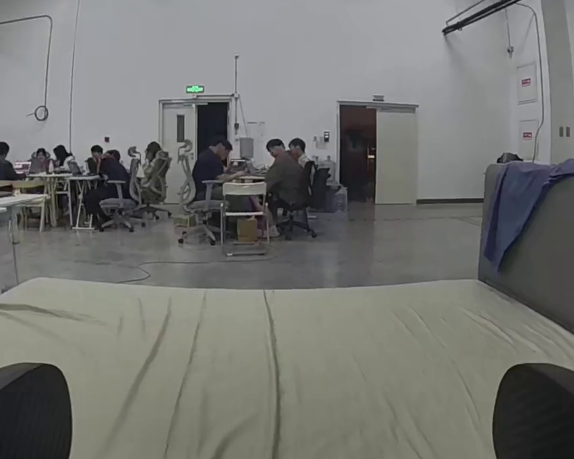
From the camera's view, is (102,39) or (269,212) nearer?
(269,212)

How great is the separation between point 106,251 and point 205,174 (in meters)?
1.422

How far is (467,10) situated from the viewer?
681.6cm

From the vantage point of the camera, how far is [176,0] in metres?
6.493

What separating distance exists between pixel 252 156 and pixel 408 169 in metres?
3.246

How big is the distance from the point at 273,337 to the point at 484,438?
2.124 ft

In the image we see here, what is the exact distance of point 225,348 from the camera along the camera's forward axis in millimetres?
1015

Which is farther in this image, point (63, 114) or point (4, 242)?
point (63, 114)

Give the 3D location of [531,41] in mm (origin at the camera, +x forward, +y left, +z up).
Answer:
(6308, -5365, 3895)

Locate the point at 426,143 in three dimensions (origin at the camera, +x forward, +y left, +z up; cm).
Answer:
(743.8, -296.3, 175.5)

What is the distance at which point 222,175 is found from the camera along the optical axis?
4.240 metres

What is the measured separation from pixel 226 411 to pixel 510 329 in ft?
2.906

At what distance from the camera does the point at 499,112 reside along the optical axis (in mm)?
7389

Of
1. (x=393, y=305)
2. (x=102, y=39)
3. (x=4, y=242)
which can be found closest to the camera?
(x=393, y=305)

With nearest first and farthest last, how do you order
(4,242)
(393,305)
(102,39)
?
(393,305) → (4,242) → (102,39)

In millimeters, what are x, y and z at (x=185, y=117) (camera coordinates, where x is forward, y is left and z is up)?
(6974, 2004, 2179)

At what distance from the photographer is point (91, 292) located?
1344 millimetres

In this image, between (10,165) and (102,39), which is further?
(102,39)

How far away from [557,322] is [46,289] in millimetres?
1871

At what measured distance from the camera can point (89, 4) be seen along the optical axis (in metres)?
6.299

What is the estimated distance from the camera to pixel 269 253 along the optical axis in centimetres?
403.9

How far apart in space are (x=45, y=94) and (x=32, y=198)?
615.1 centimetres

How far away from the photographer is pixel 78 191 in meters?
4.860
